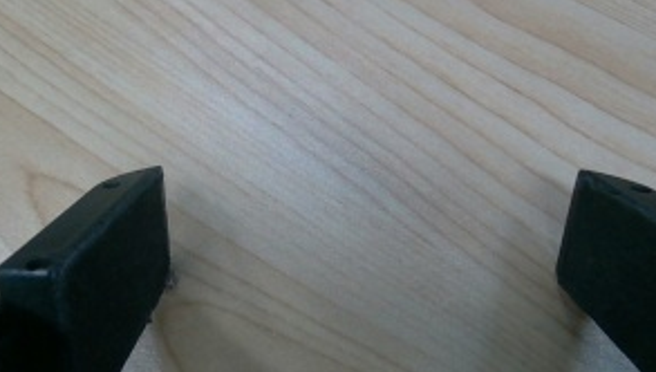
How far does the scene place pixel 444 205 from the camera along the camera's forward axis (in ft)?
0.356

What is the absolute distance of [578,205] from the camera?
3.34 inches

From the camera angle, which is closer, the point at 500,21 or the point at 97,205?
the point at 97,205

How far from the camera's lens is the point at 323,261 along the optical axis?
10.3 centimetres

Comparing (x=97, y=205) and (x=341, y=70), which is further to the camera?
(x=341, y=70)

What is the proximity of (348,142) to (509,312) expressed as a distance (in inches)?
1.98

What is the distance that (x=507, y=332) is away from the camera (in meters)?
0.097

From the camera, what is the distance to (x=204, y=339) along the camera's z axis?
96 mm

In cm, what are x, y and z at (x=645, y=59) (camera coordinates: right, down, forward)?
(8.3, -3.3, 12.7)

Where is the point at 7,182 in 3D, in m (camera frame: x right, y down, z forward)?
(-0.073, -0.001, 0.109)

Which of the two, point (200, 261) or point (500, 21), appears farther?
point (500, 21)

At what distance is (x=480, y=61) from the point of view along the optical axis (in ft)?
0.414

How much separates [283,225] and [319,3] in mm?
66

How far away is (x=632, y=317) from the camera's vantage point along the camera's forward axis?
0.074 meters

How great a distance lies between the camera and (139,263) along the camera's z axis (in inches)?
3.08

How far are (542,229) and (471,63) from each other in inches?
1.82

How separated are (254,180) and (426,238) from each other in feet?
0.132

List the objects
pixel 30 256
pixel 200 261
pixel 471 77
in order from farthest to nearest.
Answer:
pixel 471 77 > pixel 200 261 > pixel 30 256

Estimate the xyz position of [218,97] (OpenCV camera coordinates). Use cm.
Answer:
(-2.7, -2.2, 12.0)

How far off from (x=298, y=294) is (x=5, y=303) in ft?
0.176

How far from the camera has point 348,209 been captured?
10.8 centimetres

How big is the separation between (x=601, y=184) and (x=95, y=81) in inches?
4.53

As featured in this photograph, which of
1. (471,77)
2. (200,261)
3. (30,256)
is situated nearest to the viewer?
(30,256)
